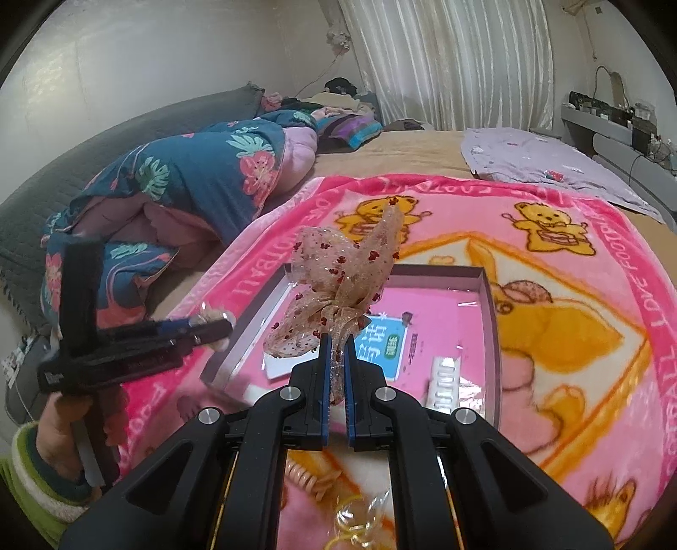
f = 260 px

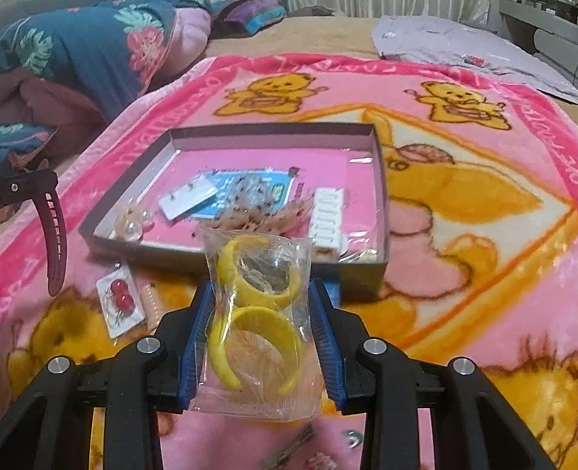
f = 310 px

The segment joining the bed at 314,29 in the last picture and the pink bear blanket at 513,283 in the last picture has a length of 127 cm.
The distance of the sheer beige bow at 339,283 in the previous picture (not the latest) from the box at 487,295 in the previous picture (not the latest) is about 22 cm.
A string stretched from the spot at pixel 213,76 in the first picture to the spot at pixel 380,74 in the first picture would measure 158 cm.
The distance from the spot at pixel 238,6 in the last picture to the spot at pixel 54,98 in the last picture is 103 cm.
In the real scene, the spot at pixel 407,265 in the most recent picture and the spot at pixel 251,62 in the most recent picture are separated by 62 cm, point to point.
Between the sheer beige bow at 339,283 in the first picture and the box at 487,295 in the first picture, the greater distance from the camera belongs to the box.
